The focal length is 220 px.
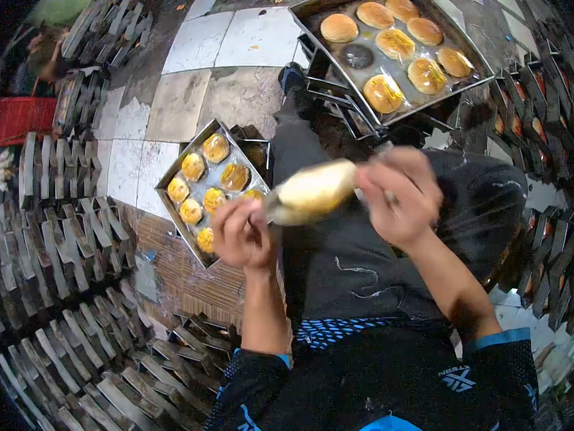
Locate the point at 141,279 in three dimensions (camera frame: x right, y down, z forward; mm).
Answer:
(-1037, 443, 1267)

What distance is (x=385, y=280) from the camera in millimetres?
337

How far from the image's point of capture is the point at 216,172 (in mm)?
802

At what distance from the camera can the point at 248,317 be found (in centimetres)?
33.7

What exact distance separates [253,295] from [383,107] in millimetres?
459

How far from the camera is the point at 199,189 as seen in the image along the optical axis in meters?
0.825

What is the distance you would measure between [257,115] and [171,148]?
1.668ft

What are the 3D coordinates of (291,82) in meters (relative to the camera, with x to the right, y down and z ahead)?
(0.009, -0.485, 0.703)

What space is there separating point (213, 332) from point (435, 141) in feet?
4.834

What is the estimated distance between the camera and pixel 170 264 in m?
1.148

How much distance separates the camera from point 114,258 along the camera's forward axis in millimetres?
1025

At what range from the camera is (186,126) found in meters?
0.973

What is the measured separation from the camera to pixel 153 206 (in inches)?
43.61

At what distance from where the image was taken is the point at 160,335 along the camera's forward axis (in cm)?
133.0

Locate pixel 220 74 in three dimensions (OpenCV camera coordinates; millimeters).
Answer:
(-325, -678, 869)

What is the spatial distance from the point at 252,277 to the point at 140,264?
4.361ft

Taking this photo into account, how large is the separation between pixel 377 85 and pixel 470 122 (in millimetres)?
642
